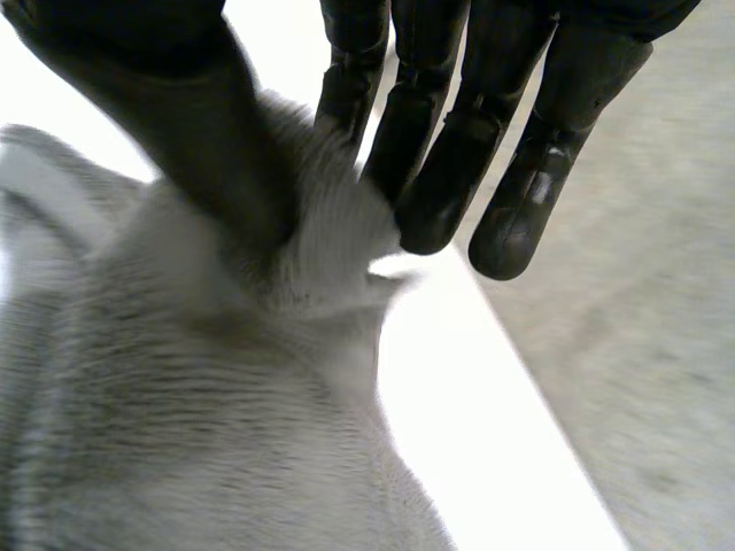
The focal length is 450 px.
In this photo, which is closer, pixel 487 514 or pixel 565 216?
pixel 487 514

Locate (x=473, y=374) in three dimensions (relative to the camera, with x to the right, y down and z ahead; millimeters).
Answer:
(115, 108, 472)

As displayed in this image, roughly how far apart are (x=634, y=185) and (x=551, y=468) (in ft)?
1.167

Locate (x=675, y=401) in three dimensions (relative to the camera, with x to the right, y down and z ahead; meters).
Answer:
(0.349, 0.145, 0.500)

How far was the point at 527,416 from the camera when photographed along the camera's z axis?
512mm

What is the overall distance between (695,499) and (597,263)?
27.6cm

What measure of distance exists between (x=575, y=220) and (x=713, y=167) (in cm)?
15.5

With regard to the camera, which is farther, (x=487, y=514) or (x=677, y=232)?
(x=677, y=232)

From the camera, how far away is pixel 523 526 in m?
0.372

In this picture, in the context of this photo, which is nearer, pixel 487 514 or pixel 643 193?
pixel 487 514

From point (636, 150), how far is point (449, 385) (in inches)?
15.52

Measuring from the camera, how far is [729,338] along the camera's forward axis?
481 mm

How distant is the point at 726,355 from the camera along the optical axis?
1.575 ft

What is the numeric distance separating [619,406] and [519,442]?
0.539ft

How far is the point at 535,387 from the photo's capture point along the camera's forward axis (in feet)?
1.936

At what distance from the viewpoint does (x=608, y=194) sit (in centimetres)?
57.7

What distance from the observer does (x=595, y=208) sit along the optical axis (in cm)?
58.3

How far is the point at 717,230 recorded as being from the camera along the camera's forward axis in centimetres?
50.2

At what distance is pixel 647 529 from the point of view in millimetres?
497

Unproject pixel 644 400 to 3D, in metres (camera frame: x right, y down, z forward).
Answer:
(0.325, 0.148, 0.518)

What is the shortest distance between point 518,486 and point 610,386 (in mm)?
217
